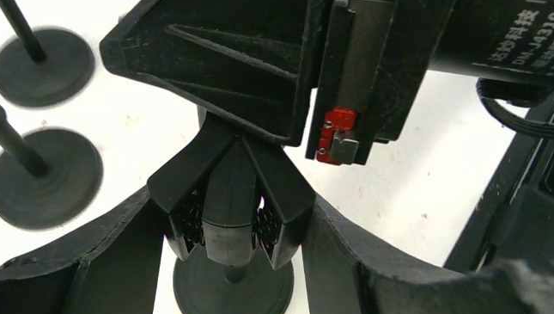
1. Which lies at the greater depth: the spot at pixel <360, 181> or the spot at pixel <71, 301>?
the spot at pixel <360, 181>
2. Would the spot at pixel <258, 28> be farther from the viewpoint than the spot at pixel <3, 258>? Return a boolean.
false
3. What's the as-the-crow-flies distance from the spot at pixel <258, 28> to the spot at pixel <71, 301>?
0.083m
4. What distance is the spot at pixel <160, 207> from the camera at?
0.111m
5. Find the distance between the spot at pixel <464, 255> and the camera.
0.383m
